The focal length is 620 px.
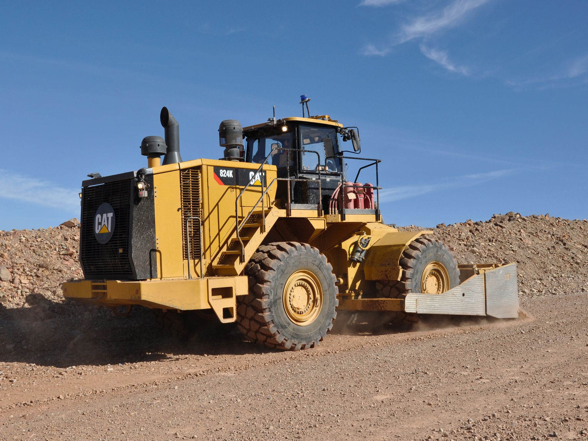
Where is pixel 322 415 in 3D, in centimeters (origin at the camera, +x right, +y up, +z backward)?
(24, -166, -531)

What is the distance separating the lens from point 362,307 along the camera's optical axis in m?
9.99

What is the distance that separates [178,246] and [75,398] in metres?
2.57

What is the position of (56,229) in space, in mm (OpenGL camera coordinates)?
(-5882, -225, -15247)

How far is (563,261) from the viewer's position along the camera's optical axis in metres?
23.4

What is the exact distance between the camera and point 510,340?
8578 millimetres

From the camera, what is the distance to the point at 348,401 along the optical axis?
576 cm

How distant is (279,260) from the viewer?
855 centimetres

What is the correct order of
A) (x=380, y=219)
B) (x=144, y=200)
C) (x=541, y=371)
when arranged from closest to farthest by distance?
(x=541, y=371)
(x=144, y=200)
(x=380, y=219)

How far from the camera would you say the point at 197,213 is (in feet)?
28.3

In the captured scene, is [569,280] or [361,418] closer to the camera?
[361,418]

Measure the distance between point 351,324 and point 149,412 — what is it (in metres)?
6.27

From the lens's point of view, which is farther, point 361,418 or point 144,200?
point 144,200

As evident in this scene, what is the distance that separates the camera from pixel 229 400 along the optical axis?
595cm

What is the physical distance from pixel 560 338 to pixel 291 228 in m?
4.12

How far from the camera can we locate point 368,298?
10504 millimetres

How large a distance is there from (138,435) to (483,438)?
2681 mm

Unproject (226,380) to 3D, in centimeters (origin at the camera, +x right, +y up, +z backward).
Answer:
(-75, -178, -694)

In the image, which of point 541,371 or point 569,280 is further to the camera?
point 569,280

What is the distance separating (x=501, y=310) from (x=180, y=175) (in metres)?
6.22

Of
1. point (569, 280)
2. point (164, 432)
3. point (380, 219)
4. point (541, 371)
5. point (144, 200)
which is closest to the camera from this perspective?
point (164, 432)

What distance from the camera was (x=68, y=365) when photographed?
846 centimetres

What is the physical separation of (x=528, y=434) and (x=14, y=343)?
8.10 m
